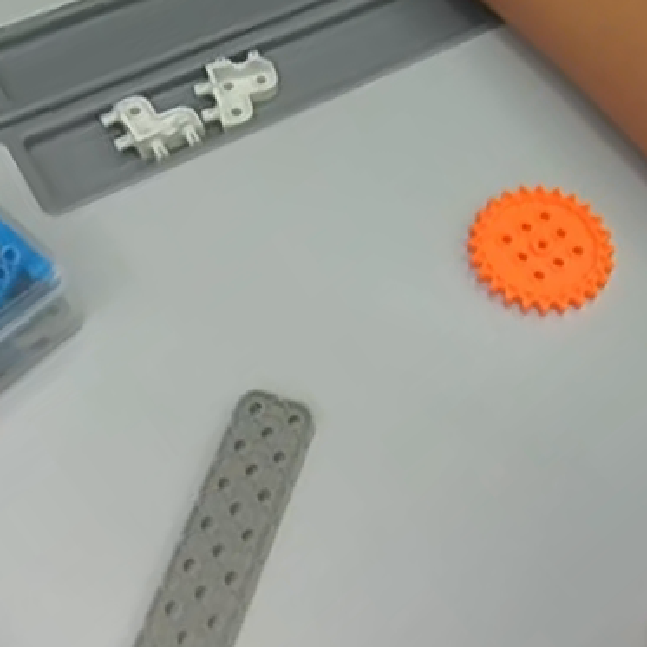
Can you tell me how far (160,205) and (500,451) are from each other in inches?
5.89

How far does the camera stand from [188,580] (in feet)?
0.94

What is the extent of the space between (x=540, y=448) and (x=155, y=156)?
17.4 centimetres

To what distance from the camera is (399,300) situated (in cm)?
33.3

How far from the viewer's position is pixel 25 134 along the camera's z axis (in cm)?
37.0

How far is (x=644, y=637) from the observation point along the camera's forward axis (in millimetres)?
277

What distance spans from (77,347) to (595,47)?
0.21 meters

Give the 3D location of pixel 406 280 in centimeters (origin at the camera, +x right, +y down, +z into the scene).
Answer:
(2.9, -1.5, 33.9)

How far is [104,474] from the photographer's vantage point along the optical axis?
11.91 inches

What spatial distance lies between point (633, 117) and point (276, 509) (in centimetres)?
18.8

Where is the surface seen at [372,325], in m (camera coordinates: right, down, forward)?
(0.017, 0.001, 0.329)

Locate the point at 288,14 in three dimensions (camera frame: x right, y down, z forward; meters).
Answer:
(-0.013, -0.125, 0.398)

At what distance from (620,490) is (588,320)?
6.0 cm

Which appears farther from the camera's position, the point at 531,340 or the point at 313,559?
the point at 531,340

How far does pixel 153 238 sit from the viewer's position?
349 mm

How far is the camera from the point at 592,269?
0.33m

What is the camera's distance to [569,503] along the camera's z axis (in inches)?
11.76

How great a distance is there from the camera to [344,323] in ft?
1.08

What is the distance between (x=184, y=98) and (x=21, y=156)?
61mm

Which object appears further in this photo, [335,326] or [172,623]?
[335,326]

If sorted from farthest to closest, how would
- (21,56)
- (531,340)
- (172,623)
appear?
(21,56)
(531,340)
(172,623)

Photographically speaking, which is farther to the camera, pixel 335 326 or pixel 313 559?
pixel 335 326

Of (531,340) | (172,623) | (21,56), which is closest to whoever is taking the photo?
(172,623)
